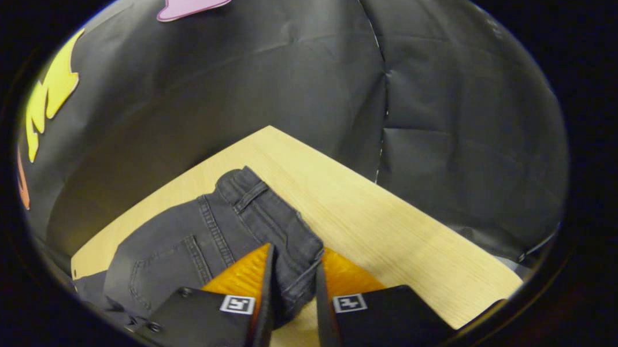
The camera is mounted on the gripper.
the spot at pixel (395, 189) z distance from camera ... 0.763 metres
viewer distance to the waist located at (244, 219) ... 0.175 metres
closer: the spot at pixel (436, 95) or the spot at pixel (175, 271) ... the spot at pixel (175, 271)
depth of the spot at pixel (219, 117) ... 0.341 metres
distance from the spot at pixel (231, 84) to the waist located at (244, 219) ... 0.312 metres
